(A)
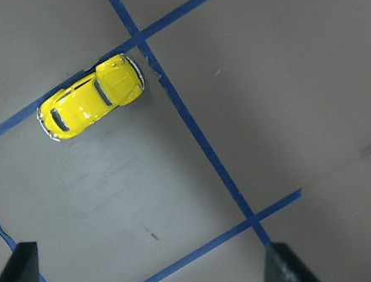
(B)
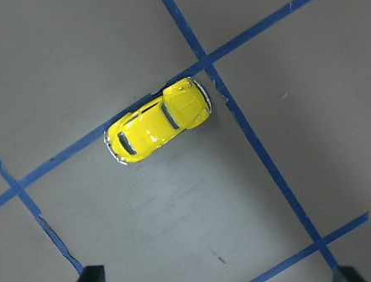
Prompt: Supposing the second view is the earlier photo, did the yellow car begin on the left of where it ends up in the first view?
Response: no

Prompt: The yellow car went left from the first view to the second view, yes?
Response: no

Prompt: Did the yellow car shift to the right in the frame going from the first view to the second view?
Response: yes

